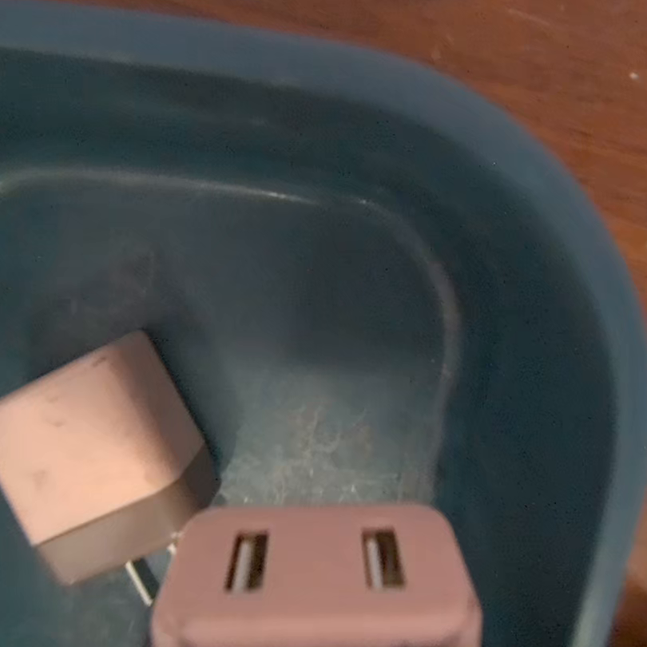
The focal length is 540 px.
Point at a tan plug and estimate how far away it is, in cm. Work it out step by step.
Location: (92, 444)
Opposite edges: (53, 371), (148, 553)
Size in pixels = √((148 - 53)² + (553 - 371)²) = 205 px
True size ≈ 4.5 cm
Distance = focal length × true size / size in pixels = 540 × 4.5 / 205 = 11.9 cm
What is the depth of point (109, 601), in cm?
15.9
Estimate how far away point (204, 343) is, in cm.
14.0
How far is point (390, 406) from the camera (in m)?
0.141
